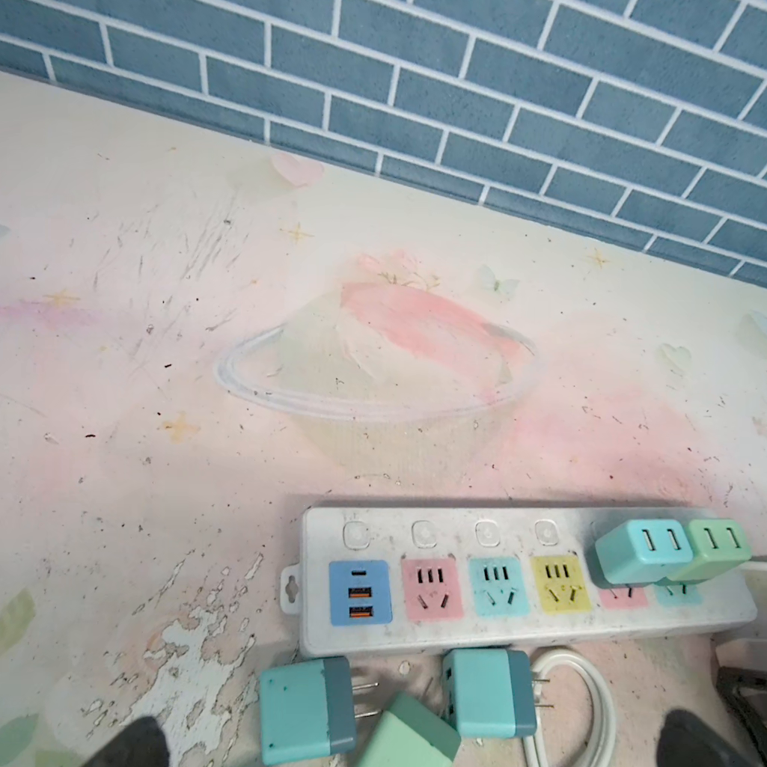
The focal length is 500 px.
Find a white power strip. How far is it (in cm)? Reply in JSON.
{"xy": [400, 578], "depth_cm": 29.5}
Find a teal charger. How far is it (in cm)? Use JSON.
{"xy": [305, 694], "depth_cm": 25.6}
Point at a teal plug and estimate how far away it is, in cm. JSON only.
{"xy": [485, 675], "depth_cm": 28.2}
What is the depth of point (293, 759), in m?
0.244
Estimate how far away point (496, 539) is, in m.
0.323
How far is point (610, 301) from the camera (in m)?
0.537
